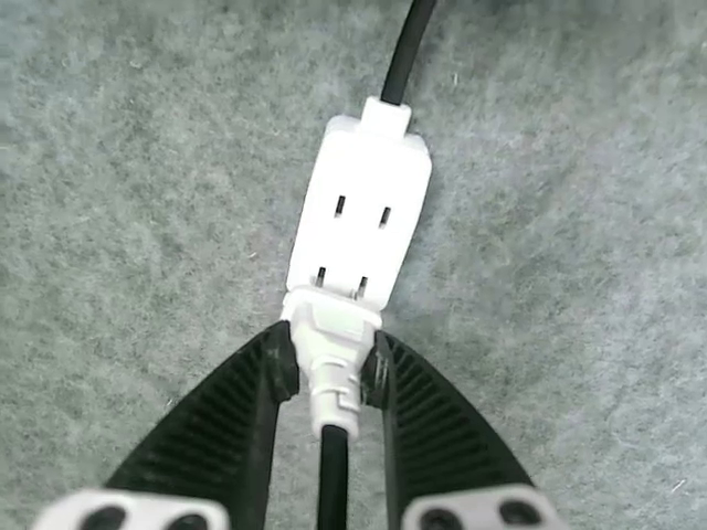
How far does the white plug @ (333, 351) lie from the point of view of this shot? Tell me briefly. From where the picture was taken, the white plug @ (333, 351) is about 5 in away.
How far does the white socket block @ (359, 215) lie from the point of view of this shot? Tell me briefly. From where the picture was taken, the white socket block @ (359, 215) is about 5 in away.
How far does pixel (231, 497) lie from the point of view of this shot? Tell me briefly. From where the picture was taken, pixel (231, 497) is about 3 in away.
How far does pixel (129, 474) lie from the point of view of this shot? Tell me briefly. From where the picture was taken, pixel (129, 474) is about 3 in away.
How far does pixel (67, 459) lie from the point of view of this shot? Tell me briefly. From where the picture was taken, pixel (67, 459) is about 8 in away.
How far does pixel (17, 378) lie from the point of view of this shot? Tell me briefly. From where the picture was taken, pixel (17, 378) is about 7 in away.
